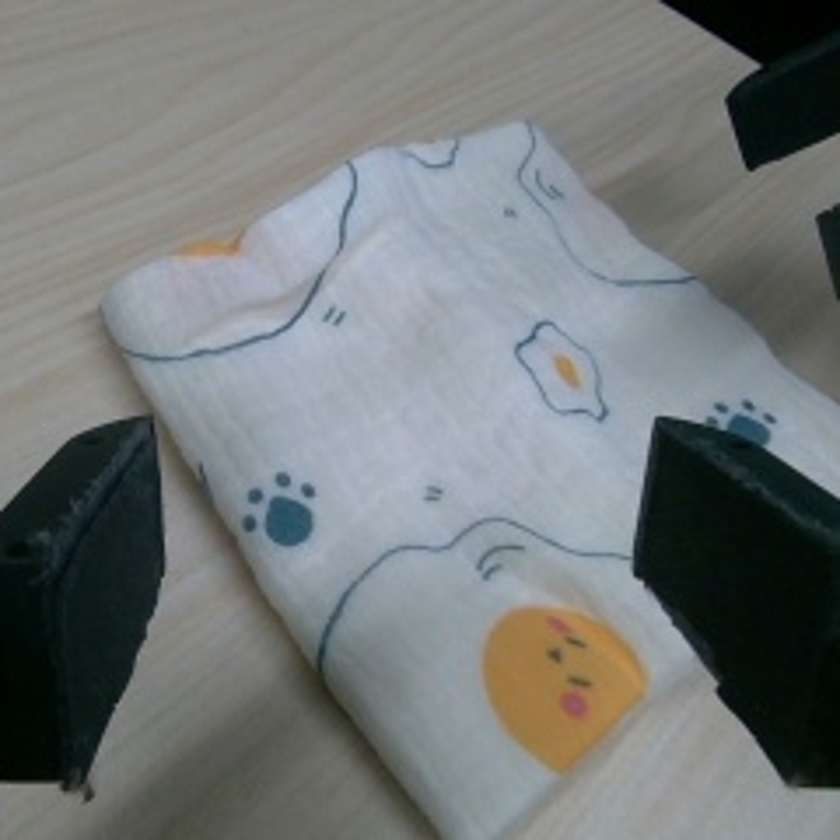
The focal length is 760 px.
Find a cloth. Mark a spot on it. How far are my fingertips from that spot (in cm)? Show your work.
Where the fingertips would meet: pixel (401, 470), depth ≈ 11.4 cm
Cloth: pixel (414, 358), depth ≈ 18.5 cm
Forward = object depth − fingertip depth = 18.5 − 11.4 = 7.1 cm
Right of the fingertips ≈ 0.9 cm
Down from the fingertips ≈ -2.2 cm
Total distance = √(forward² + right² + down²) = √(7.1² + 0.9² + (-2.2)²) = 7.5 cm
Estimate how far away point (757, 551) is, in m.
0.08
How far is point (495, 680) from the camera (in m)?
0.15
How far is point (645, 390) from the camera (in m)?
0.20
